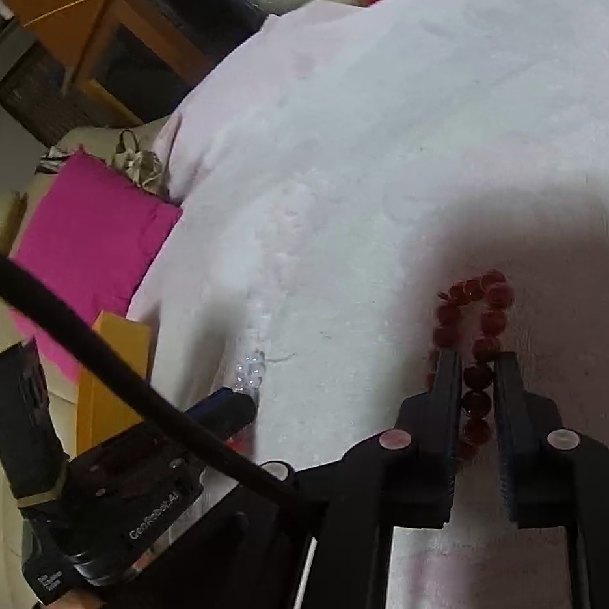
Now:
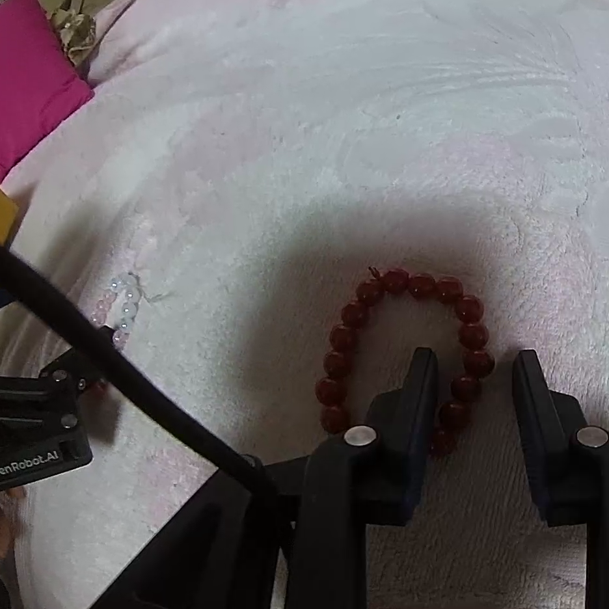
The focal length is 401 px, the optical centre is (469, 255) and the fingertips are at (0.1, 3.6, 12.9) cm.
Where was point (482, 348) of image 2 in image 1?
[501, 334]
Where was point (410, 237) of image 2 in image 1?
[454, 250]
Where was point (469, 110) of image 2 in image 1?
[480, 116]
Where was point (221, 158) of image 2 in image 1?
[299, 233]
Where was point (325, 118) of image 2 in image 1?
[367, 170]
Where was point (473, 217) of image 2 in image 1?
[497, 216]
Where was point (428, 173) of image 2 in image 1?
[456, 189]
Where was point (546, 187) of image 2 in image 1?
[556, 164]
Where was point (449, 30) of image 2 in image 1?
[450, 43]
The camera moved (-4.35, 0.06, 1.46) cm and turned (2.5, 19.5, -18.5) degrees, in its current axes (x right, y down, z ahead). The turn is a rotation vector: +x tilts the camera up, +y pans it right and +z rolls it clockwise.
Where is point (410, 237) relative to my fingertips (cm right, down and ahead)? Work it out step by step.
Match in image 1: (454, 250)
Lens distortion: small
Without the rotation = (454, 250) rotated by (-2.5, -19.5, 18.5) degrees = (312, 240)
Parallax in x = 312 − 410 = -98 px
Pixels from centre = 312 − 469 = -157 px
Depth = (focal length × move right − pixels from centre × move ahead) ÷ parallax = (401 × (-4.35) − (-157) × 1.46) ÷ (-98) = (-1744.35 − (-229.22)) ÷ (-98) = -1515.13 ÷ (-98) = 15.5 cm
Right of the camera = (x − centre x) × depth ÷ focal length = (410 − 469) × 15.5 ÷ 401 = -2.3 cm
Down from the camera = (y − centre y) × depth ÷ focal length = (237 − 255) × 15.5 ÷ 401 = -0.7 cm
Offset = (right, down, depth) − fingertips = (-2.3, -0.7, 15.5) − (0.1, 3.6, 12.9) = (-2.4, -4.3, 2.6) cm
If I closed now, would that point be between the fingertips? no
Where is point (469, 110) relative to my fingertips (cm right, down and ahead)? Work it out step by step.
Match in image 1: (480, 116)
Lens distortion: small
Without the rotation = (480, 116) rotated by (-2.5, -19.5, 18.5) degrees = (385, 120)
Parallax in x = 385 − 469 = -84 px
Pixels from centre = 385 − 469 = -84 px
Depth = (focal length × move right − pixels from centre × move ahead) ÷ parallax = (401 × (-4.35) − (-84) × 1.46) ÷ (-84) = (-1744.35 − (-122.64)) ÷ (-84) = -1621.71 ÷ (-84) = 19.3 cm
Right of the camera ≈ 0.0 cm
Down from the camera ≈ -7.4 cm
Offset = (right, down, depth) − fingertips = (0.0, -7.4, 19.3) − (0.1, 3.6, 12.9) = (-0.1, -11.0, 6.4) cm
If I closed now, would that point be between the fingertips? no
